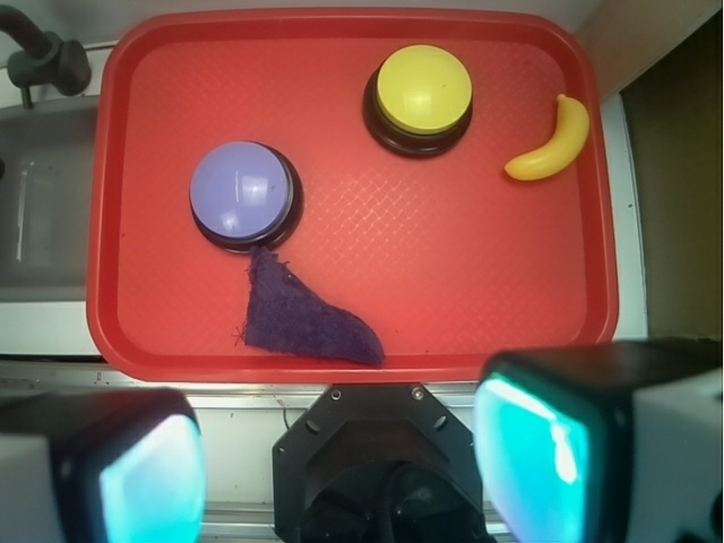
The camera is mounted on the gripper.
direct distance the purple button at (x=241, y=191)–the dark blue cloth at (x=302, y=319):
0.099 m.
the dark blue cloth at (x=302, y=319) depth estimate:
0.268 m.
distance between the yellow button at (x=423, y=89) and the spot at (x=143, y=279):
0.253 m.
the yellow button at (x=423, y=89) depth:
0.263 m.
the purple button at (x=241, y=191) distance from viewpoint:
0.255 m.
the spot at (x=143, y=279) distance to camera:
0.284 m.
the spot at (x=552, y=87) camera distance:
0.302 m.
